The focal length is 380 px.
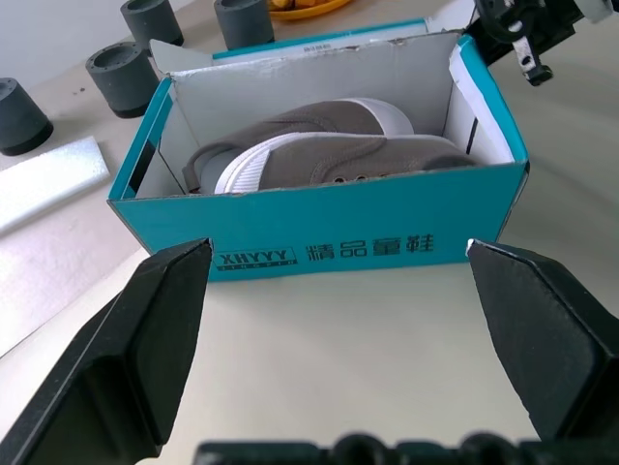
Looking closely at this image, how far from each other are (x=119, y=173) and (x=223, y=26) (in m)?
0.313

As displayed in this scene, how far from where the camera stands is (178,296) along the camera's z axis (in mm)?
78

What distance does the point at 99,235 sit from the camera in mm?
314

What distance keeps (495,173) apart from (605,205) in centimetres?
13.3

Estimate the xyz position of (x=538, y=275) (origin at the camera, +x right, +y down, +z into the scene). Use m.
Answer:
(0.045, 0.008, 0.074)

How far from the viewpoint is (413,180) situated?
0.591ft

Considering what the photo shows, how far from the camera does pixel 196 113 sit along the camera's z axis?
0.938 feet

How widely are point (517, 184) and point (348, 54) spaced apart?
143 millimetres

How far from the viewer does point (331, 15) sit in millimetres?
502

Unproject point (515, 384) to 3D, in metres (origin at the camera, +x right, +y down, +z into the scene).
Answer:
(0.044, 0.032, 0.081)

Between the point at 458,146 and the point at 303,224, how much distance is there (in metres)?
0.132

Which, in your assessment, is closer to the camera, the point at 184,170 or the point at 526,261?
the point at 526,261

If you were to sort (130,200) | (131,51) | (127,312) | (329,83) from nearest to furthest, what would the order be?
(127,312)
(130,200)
(329,83)
(131,51)

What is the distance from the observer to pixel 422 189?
185 mm

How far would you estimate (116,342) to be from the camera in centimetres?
6.0

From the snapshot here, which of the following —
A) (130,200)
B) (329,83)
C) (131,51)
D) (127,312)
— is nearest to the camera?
(127,312)

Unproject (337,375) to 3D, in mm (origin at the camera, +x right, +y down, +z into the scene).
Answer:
(15, 78, 210)

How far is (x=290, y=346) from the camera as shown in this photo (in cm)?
22.6

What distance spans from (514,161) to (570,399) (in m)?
0.140

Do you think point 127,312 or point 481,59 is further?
point 481,59

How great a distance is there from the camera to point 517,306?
80 millimetres

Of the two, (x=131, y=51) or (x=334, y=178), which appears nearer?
(x=334, y=178)

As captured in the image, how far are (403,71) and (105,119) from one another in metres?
0.339
